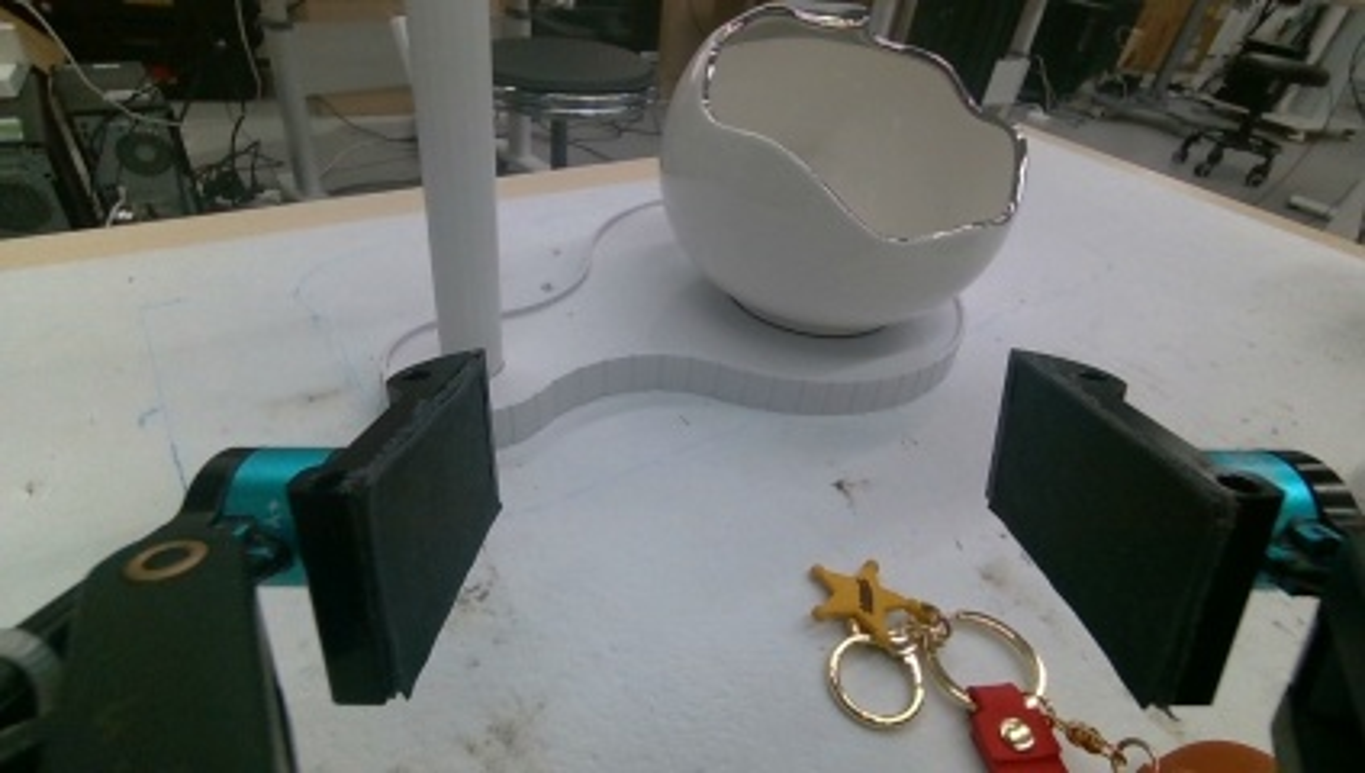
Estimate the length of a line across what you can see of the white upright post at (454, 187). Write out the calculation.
Actual size ≈ 1.9 cm
Edges: (422, 189), (493, 186)
Size in the image = √((493 - 422)² + (189 - 186)²) = 71 px
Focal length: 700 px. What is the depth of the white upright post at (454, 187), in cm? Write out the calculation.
Distance from the camera = focal length × actual size / size in the image = 700 × 1.9 / 71 = 18.7 cm
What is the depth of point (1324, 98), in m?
2.977
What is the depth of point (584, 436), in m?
0.229
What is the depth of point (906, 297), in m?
0.238
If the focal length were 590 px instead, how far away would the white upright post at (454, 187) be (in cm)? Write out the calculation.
Distance from the camera = focal length × actual size / size in the image = 590 × 1.9 / 71 = 15.8 cm
